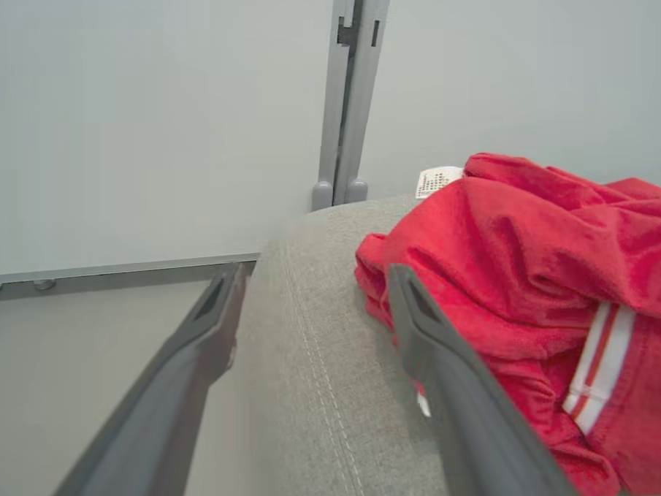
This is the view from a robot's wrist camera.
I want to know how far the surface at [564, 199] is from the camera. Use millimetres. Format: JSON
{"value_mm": 192}

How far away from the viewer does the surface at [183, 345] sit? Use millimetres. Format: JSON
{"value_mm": 78}

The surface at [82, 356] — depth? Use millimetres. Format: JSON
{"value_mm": 589}

